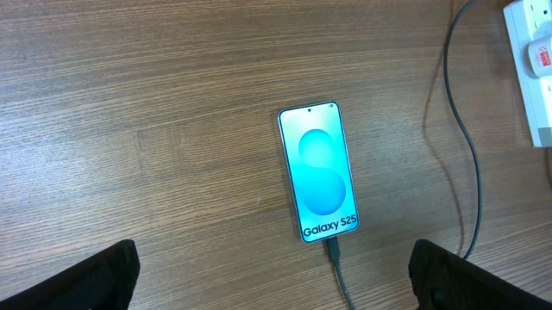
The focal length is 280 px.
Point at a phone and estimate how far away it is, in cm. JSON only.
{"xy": [311, 125], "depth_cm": 30.0}
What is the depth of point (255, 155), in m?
0.294
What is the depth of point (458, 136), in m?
0.363
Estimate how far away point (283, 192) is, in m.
0.303
